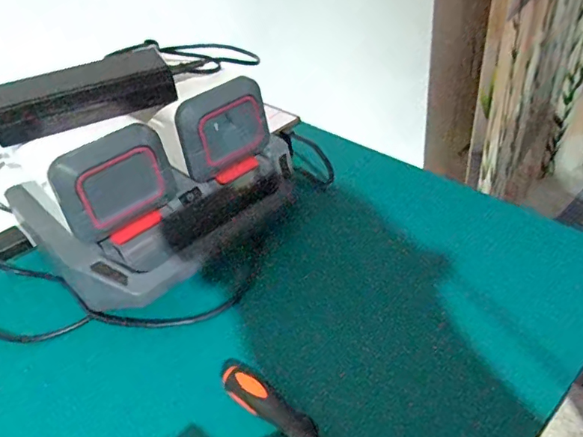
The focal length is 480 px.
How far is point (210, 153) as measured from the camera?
0.54 metres

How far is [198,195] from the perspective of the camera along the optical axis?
0.54 metres

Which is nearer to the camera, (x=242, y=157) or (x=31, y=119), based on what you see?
(x=31, y=119)

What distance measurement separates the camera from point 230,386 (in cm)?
40.5

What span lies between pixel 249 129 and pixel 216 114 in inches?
2.00

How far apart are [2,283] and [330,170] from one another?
41.3cm

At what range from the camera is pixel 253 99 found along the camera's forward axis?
1.781ft

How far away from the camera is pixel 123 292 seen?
47.2 centimetres

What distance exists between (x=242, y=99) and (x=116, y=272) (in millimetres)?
224

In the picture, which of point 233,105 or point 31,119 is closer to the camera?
point 31,119

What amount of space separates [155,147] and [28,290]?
0.801ft

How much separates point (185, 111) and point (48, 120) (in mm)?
127

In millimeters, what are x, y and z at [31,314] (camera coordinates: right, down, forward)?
(-296, 110, 557)

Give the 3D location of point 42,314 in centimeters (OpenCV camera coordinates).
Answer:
(-28.6, 11.0, 56.1)

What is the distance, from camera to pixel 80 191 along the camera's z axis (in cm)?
44.4

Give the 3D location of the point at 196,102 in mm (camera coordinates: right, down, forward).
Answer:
(-97, -119, 498)

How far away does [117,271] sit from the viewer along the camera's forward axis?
0.48m

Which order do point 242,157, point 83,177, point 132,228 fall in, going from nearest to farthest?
point 83,177 < point 132,228 < point 242,157

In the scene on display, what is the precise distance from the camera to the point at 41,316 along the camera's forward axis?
22.06 inches

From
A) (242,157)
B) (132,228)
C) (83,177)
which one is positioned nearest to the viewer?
(83,177)

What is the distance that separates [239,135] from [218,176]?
5.3 cm

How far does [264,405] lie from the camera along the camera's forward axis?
0.38m

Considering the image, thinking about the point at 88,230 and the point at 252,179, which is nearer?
the point at 88,230
